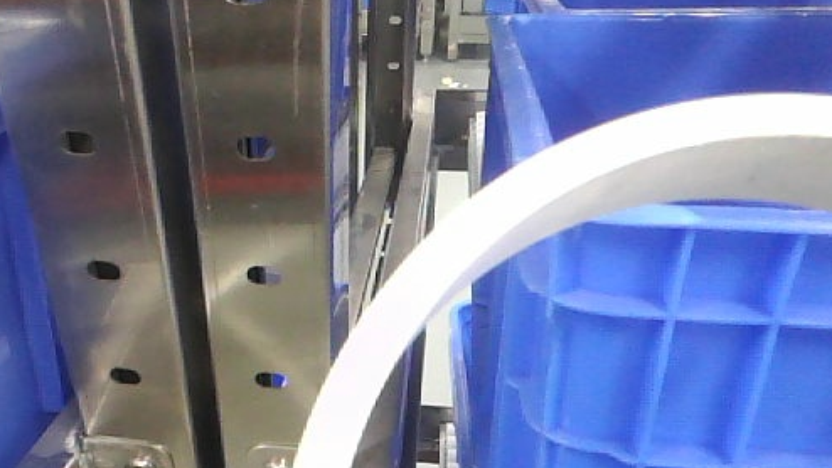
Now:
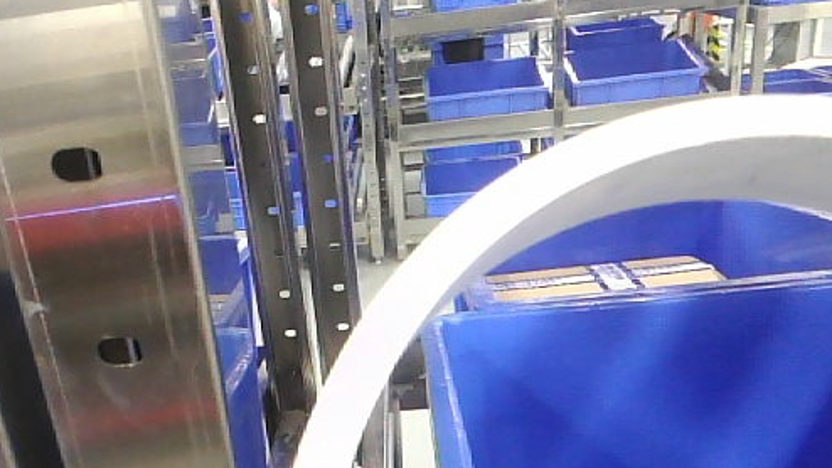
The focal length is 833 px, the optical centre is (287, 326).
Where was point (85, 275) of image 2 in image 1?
out of view
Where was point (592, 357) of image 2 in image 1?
[657, 73]
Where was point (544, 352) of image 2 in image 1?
[610, 64]
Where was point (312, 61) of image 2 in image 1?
out of view
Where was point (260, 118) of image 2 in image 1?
out of view
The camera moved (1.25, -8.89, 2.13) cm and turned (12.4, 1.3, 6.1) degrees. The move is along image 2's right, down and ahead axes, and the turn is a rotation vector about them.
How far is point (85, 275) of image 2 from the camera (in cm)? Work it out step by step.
Match in image 1: out of view, so can't triangulate
Depth ≈ 20.6 cm
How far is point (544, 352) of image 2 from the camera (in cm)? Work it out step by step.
Match in image 1: (610, 64)
Lens distortion: small
Corrected for the turn = (610, 64) rotated by (-12.4, -1.3, -6.1) degrees = (555, 224)
Shift in y = 224 − 352 = -128 px
Pixels from centre = 224 − 326 = -102 px
Depth = (focal length × move down − pixels from centre × move ahead) / shift = (833 × (-8.89) − (-102) × 2.13) / (-128) = (-7405.37 − (-217.26)) / (-128) = -7188.11 / (-128) = 56.2 cm
